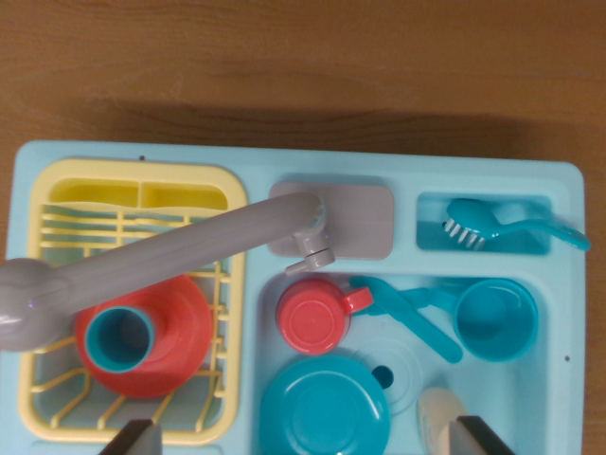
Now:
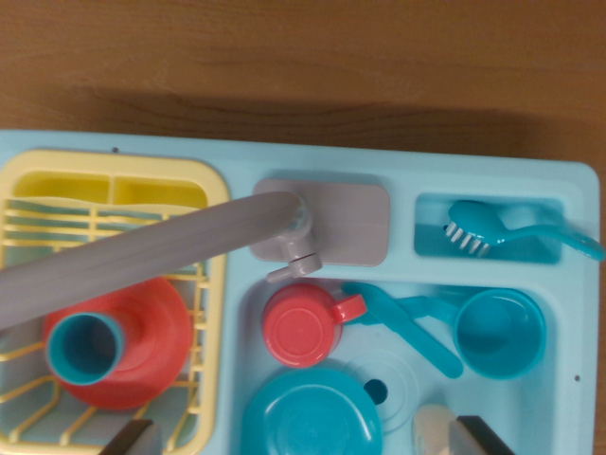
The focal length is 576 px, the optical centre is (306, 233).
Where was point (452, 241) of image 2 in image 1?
[450, 236]
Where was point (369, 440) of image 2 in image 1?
[378, 419]
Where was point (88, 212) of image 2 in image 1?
[115, 216]
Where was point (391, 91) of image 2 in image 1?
[391, 98]
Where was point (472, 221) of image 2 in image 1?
[468, 217]
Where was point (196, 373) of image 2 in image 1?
[217, 363]
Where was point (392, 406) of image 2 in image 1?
[398, 389]
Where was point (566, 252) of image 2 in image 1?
[555, 244]
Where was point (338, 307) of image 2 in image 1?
[347, 299]
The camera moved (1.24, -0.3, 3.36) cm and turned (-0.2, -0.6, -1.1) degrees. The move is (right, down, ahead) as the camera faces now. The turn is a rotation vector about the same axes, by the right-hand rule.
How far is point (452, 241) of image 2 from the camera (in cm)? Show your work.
In image 1: (450, 236)
Lens distortion: small
With the camera's turn undone = (450, 236) rotated by (0.2, 0.6, 1.1) degrees = (456, 237)
Disparity in x = 456 - 452 = 4 px, too small to triangulate
Estimated depth ≈ 38.4 cm
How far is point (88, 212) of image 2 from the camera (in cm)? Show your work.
In image 1: (115, 216)
Lens distortion: small
With the camera's turn undone = (115, 216) rotated by (0.2, 0.6, 1.1) degrees = (122, 210)
Disparity in x = 122 - 88 = 34 px
Pixels from centre = 122 - 306 = -184 px
Depth = (focal length * move right - pixels from centre * move ahead) / disparity = (576 * 1.24 - (-184) * 3.36) / 34 = (714.24 - (-618.24)) / 34 = 1332.48 / 34 = 39.2 cm
